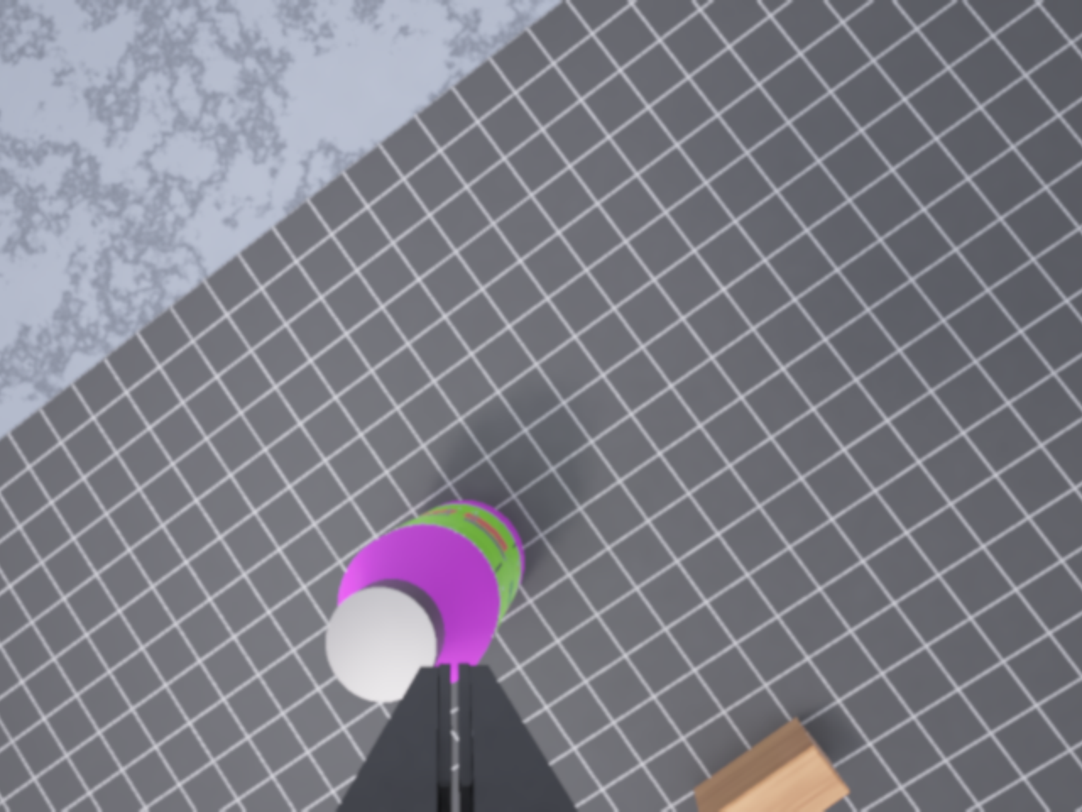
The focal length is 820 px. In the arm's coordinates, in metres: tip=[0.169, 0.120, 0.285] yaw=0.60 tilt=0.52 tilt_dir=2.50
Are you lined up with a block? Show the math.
Block: at (775, 777)
Going straight down, the gripper lands at: (553, 511)
Offset right in the picture: about 0.081 m
Offset up in the picture: about -0.094 m
Picture right, in the arm's axes = (cos(yaw), sin(yaw)) = (cos(0.60), sin(0.60)) = (0.825, 0.565)
Picture up, in the arm's axes = (-sin(yaw), cos(yaw)) = (-0.565, 0.825)
Move = offset right * picture right + offset up * picture up = 0.081 * (0.825, 0.565) + (-0.094) * (-0.565, 0.825) = (0.120, -0.032) m
Target = tip + move = (0.169, 0.120) + (0.120, -0.032) = (0.289, 0.088) m
Distance to move = sqrt(0.120^2 + (-0.032)^2) = 0.124 m
Lined up (within 0.02 m)? 0.124 >= 0.02, so no
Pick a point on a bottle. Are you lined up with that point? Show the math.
Bottle: at (423, 598)
Going straight down, the gripper lands at: (553, 511)
Offset right in the picture: about -0.028 m
Offset up in the picture: about -0.010 m
Picture right, in the arm's axes = (cos(yaw), sin(yaw)) = (cos(0.60), sin(0.60)) = (0.825, 0.565)
Picture up, in the arm's axes = (-sin(yaw), cos(yaw)) = (-0.565, 0.825)
Move = offset right * picture right + offset up * picture up = -0.028 * (0.825, 0.565) + (-0.010) * (-0.565, 0.825) = (-0.017, -0.024) m
Target = tip + move = (0.169, 0.120) + (-0.017, -0.024) = (0.152, 0.096) m
Distance to move = sqrt((-0.017)^2 + (-0.024)^2) = 0.029 m
Lined up (within 0.02 m)? 0.029 >= 0.02, so no
